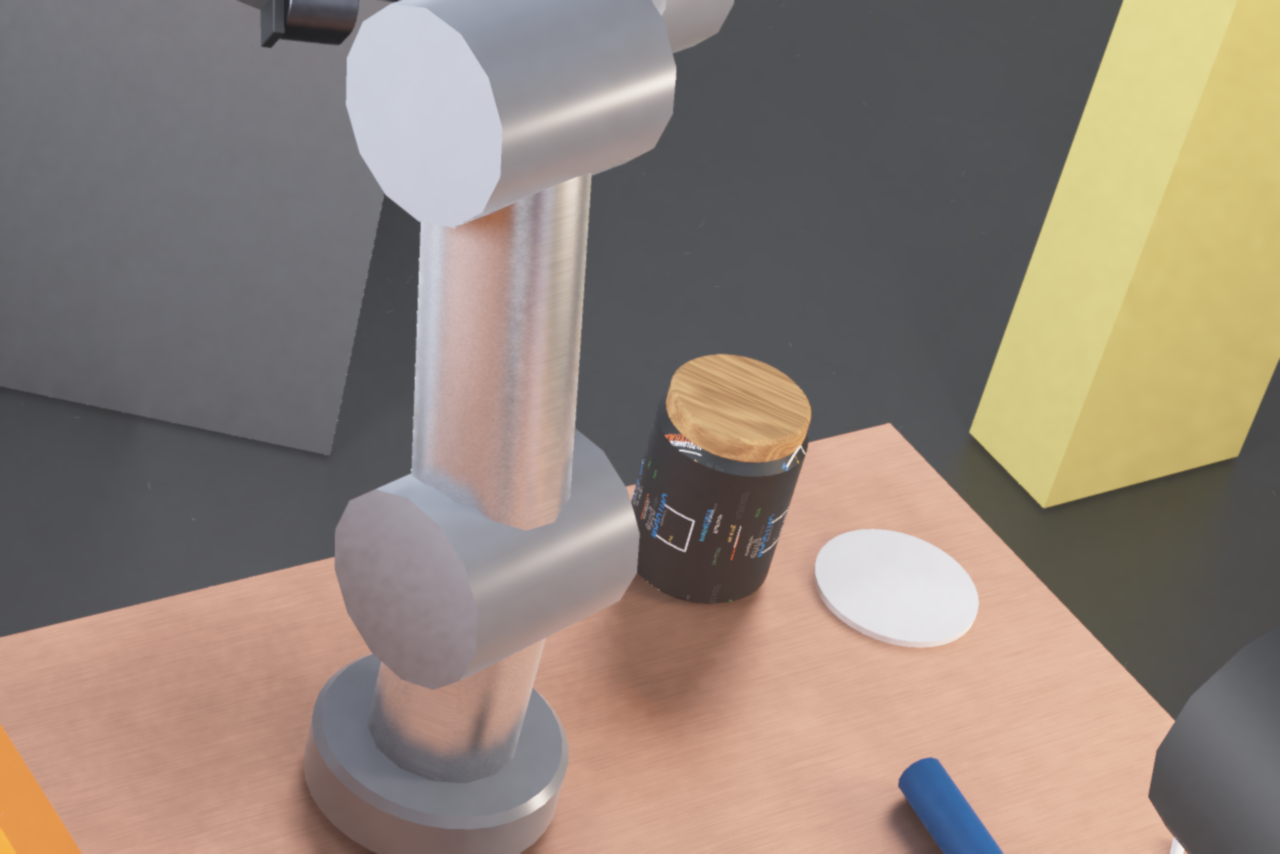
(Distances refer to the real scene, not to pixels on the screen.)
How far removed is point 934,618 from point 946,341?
1.393 m

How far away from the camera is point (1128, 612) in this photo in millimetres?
2844

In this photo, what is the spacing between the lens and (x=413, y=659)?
145.5 centimetres

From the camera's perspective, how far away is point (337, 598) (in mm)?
1654

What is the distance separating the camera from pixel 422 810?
1498 millimetres

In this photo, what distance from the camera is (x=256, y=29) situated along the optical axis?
252.0 centimetres

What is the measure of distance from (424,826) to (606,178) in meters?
1.768

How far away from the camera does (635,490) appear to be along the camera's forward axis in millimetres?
1711

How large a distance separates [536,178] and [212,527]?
54.29 inches

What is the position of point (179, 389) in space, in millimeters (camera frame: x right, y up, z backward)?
(-389, 32, -2734)

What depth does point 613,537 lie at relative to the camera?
1467mm

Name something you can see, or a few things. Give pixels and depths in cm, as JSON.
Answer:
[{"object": "coaster", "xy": [895, 588], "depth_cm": 175.4}]

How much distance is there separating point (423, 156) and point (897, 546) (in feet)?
1.744

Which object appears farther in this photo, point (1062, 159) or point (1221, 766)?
point (1062, 159)

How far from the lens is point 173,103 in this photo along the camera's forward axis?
2565 mm

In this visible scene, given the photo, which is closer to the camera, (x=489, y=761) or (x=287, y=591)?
(x=489, y=761)

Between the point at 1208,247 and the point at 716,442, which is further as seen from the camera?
the point at 1208,247

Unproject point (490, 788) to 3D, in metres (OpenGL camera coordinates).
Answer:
(-0.070, -0.170, -1.519)
